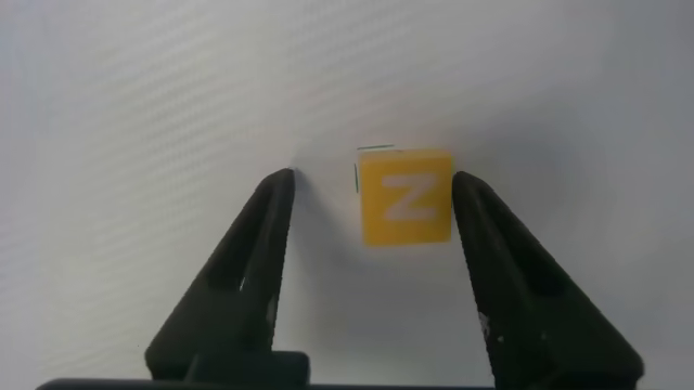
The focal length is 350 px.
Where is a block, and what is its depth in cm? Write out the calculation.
Position in the image: (406, 177)
Edges: (404, 149), (409, 243)
Size in the image = sqrt((409 - 404)^2 + (243 - 149)^2) = 94 px
Real size: about 3.1 cm
Distance = focal length * real size / size in the image = 350 * 3.1 / 94 = 11.5 cm
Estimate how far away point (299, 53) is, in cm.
11.5
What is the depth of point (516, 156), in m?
0.12
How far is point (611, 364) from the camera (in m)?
0.07
